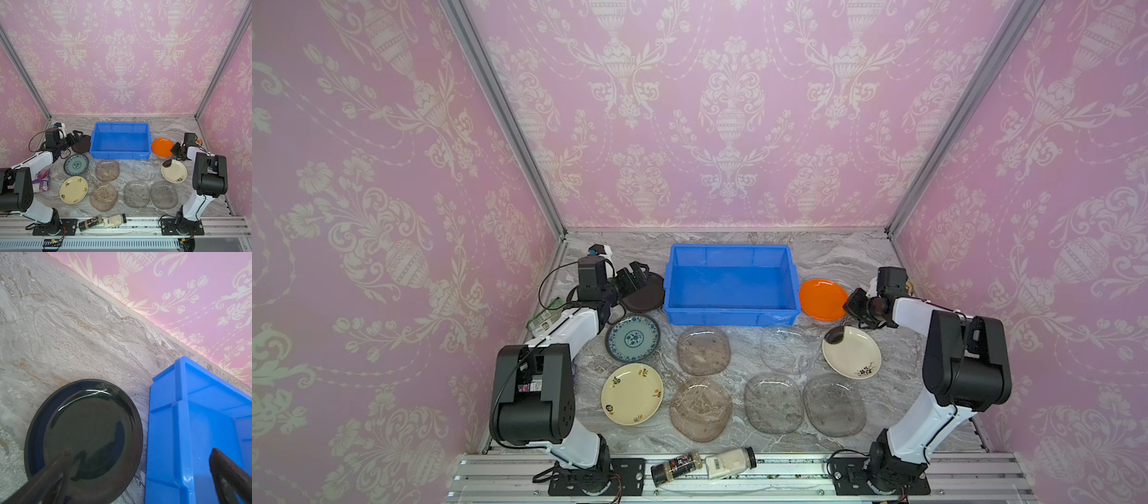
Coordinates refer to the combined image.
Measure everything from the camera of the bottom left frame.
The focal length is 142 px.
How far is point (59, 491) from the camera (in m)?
0.08
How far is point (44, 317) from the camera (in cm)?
22.3
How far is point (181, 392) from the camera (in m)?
0.20
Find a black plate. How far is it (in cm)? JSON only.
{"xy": [85, 422], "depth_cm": 19.9}
